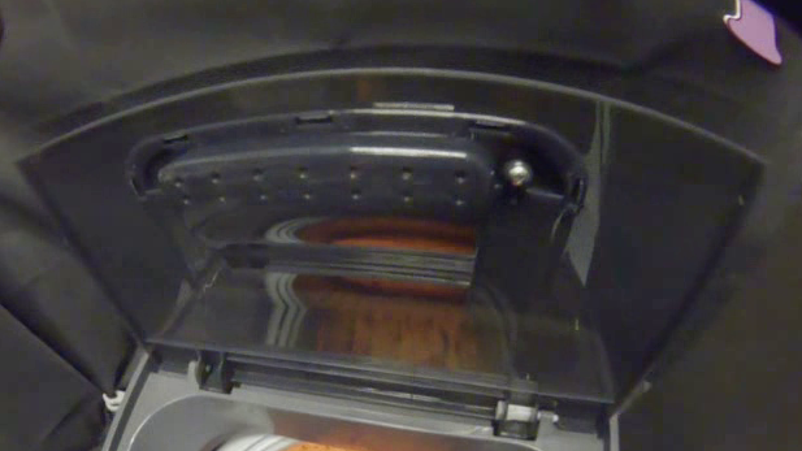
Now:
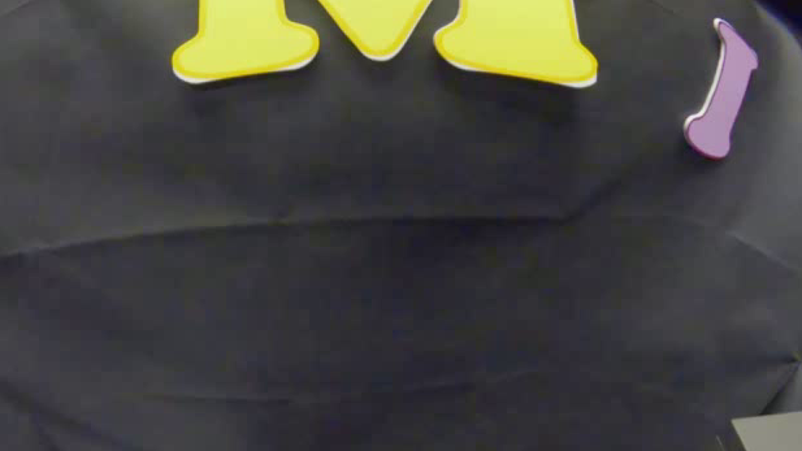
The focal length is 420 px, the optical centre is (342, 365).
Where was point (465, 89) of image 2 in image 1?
out of view
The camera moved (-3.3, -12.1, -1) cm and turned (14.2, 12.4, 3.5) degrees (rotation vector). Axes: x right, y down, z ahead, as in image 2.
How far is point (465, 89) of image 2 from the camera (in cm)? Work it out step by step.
In image 1: out of view, so can't triangulate
Estimated depth ≈ 27.8 cm
